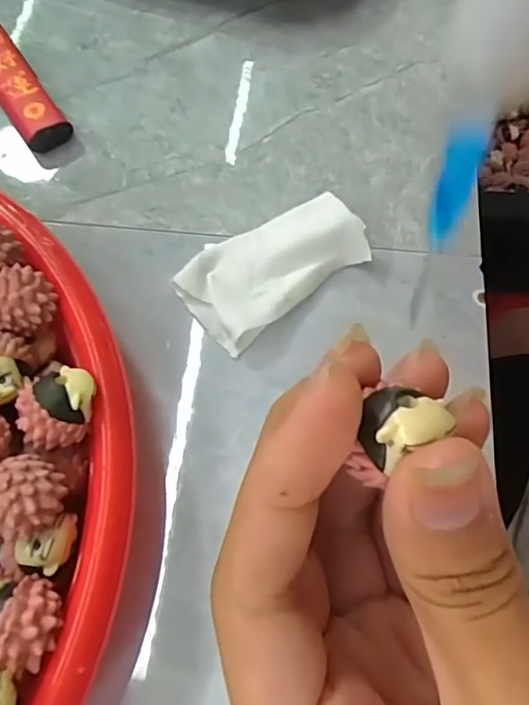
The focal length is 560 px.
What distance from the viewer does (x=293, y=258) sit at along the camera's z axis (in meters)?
0.19

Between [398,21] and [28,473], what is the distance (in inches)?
9.23

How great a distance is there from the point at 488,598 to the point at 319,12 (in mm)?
242

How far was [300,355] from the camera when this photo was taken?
0.18 metres

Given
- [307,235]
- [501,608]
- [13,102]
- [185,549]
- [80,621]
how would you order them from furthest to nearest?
1. [13,102]
2. [307,235]
3. [185,549]
4. [80,621]
5. [501,608]

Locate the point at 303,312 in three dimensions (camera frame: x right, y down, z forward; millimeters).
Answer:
(13, -14, 189)

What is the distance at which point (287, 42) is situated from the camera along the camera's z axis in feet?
0.77

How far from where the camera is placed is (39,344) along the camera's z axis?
16.5 cm

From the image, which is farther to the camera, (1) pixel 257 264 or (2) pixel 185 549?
(1) pixel 257 264

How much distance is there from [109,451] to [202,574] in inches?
1.77

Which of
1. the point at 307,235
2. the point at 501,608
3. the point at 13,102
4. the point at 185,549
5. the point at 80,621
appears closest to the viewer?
the point at 501,608

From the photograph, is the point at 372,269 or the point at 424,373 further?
the point at 372,269

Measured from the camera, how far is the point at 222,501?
167 mm

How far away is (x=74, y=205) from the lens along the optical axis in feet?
0.67

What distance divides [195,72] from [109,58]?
39mm

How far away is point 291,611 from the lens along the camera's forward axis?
0.10m

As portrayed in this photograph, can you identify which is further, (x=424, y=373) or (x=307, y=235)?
(x=307, y=235)

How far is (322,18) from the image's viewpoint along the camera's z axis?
23.9 cm

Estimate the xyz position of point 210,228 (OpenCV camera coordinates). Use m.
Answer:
(-0.020, -0.045, 0.201)

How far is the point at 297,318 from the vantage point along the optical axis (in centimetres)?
18.8

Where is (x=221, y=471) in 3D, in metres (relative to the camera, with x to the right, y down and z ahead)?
(-0.013, 0.036, 0.170)

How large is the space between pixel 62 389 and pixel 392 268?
0.382ft

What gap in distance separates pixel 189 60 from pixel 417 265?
13.1 cm
